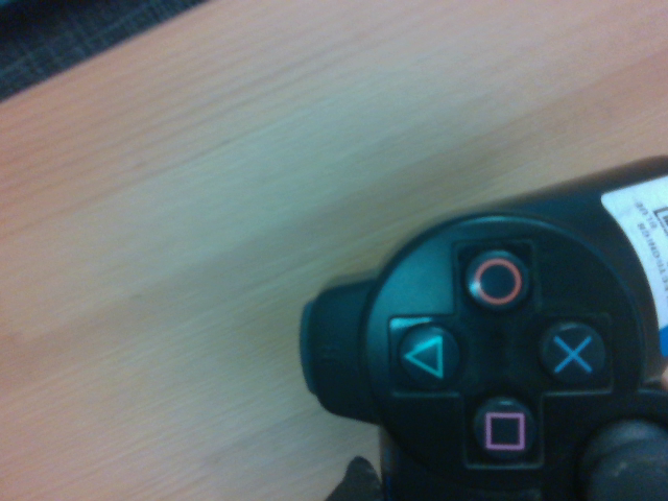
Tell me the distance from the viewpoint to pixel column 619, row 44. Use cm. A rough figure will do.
Approximately 18 centimetres.
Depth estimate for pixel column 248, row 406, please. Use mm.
Its depth is about 180 millimetres.
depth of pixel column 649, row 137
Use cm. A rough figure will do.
That's 17 centimetres.
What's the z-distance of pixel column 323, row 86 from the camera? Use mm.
It's about 171 millimetres away.
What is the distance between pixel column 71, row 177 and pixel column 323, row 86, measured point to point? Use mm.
Approximately 73 millimetres.
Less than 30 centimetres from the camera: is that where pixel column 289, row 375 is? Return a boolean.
True
